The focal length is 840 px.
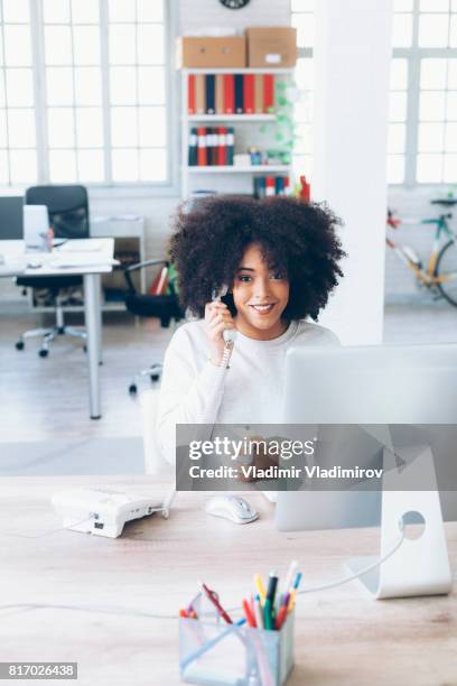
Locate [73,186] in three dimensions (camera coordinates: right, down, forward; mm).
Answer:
(-1181, -1189, 6363)

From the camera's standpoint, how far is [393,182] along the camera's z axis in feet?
24.8

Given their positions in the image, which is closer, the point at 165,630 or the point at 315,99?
the point at 165,630

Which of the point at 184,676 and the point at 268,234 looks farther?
the point at 268,234

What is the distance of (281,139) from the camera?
7012mm

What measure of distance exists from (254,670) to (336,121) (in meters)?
3.06

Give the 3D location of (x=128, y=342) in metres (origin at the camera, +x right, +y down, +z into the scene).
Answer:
(-0.75, 0.00, 6.24)

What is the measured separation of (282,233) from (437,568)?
3.36 ft

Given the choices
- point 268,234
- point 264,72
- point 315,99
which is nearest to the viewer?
point 268,234

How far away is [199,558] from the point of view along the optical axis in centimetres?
139

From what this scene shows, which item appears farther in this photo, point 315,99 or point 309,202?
point 315,99

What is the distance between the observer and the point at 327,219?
222 cm

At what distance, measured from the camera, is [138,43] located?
7.12 meters

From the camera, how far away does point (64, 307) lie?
6605mm

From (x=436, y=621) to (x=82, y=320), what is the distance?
5950 millimetres

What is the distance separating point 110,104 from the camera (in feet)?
23.7

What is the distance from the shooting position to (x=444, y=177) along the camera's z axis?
7.58m

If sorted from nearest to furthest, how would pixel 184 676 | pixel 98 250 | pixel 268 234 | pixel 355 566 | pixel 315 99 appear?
pixel 184 676, pixel 355 566, pixel 268 234, pixel 315 99, pixel 98 250

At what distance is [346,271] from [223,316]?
191 cm

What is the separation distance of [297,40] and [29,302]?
3164 millimetres

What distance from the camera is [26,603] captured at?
125 cm

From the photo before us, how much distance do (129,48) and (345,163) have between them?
400 cm

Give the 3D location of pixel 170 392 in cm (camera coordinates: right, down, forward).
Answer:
(-14, 12, 202)
